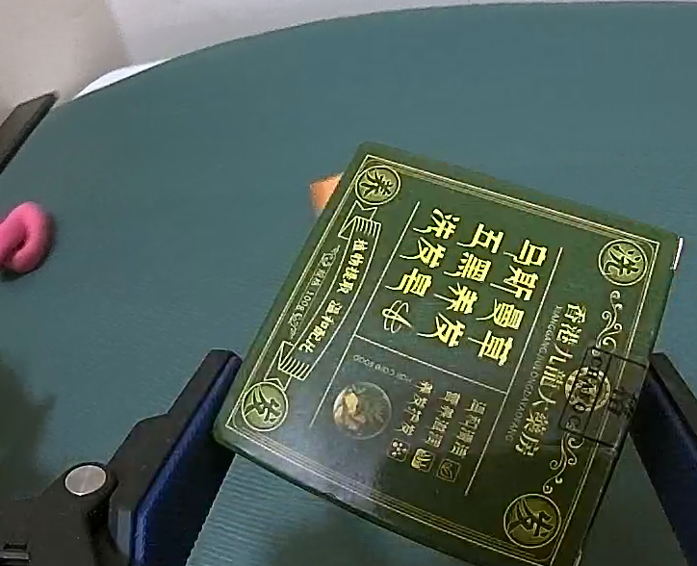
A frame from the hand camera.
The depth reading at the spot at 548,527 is 9 centimetres.
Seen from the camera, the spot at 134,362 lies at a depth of 27 centimetres.
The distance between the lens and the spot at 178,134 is 37 centimetres.
